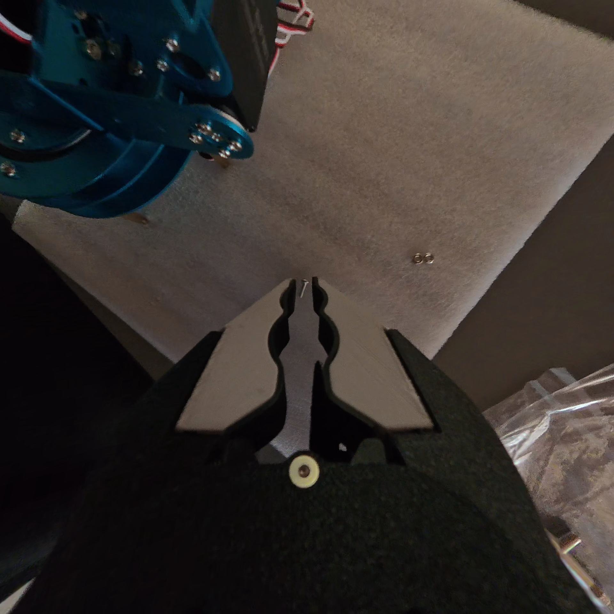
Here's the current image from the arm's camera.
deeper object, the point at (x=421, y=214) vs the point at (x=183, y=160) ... point at (x=421, y=214)
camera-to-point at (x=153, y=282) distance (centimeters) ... 18
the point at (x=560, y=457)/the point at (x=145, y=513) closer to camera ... point at (x=145, y=513)
